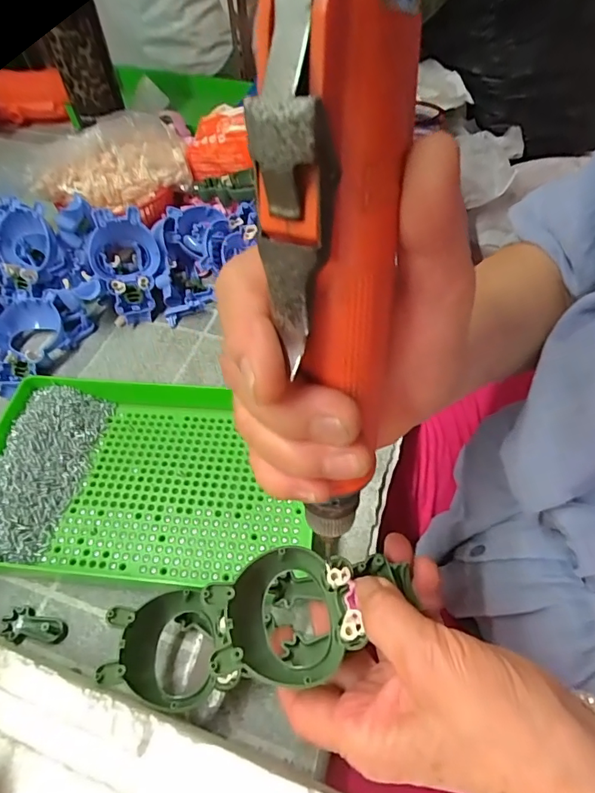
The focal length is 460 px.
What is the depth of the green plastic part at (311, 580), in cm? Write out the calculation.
Edge pixels: (226, 605), (417, 605)
Actual size: about 9.6 cm
Size in the image = 417 - 226 = 191 px
Depth = focal length * actual size / size in the image = 460 * 9.6 / 191 = 23.1 cm
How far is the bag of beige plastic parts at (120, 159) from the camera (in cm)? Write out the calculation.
Edge pixels: (32, 191), (183, 140)
Actual size: about 17.2 cm
Size in the image = sqrt((183 - 32)^2 + (191 - 140)^2) = 159 px
Depth = focal length * actual size / size in the image = 460 * 17.2 / 159 = 49.8 cm
